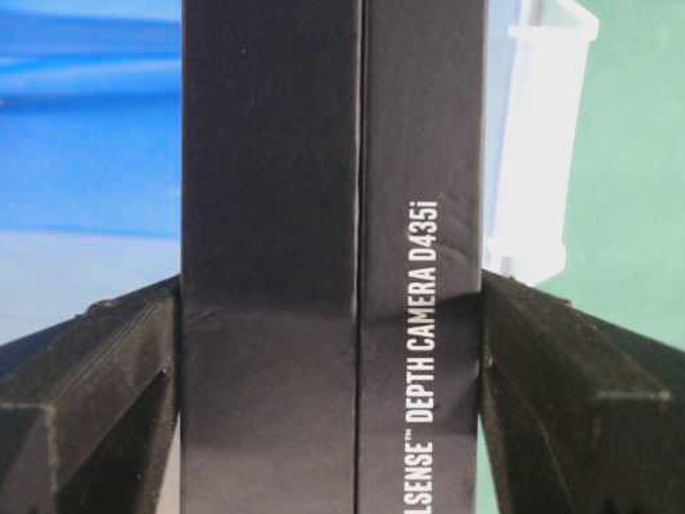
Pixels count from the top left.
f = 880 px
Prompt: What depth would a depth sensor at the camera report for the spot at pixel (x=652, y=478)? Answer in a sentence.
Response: The camera is separated from the spot at pixel (x=652, y=478) by 8.2 cm.

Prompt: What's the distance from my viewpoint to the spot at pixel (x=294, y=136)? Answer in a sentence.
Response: Seen from the camera, the spot at pixel (x=294, y=136) lies at a depth of 12.6 cm.

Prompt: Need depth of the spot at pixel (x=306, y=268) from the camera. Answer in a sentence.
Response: From the lens, the spot at pixel (x=306, y=268) is about 12.9 cm away.

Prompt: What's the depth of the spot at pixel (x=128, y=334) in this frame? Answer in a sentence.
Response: The spot at pixel (x=128, y=334) is at a depth of 11.6 cm.

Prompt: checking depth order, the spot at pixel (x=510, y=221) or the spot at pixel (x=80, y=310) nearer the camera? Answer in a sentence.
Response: Of the spot at pixel (x=80, y=310) and the spot at pixel (x=510, y=221), the one nearer the lens is the spot at pixel (x=510, y=221).

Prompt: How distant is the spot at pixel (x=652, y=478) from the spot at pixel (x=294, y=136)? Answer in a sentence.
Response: The segment joining the spot at pixel (x=294, y=136) and the spot at pixel (x=652, y=478) has a length of 6.8 cm.

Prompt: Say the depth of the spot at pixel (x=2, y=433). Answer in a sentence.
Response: The range from the camera to the spot at pixel (x=2, y=433) is 8.5 cm.

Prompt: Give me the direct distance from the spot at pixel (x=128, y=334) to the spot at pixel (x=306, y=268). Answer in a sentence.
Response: Taking depth into account, the spot at pixel (x=128, y=334) and the spot at pixel (x=306, y=268) are 2.8 cm apart.

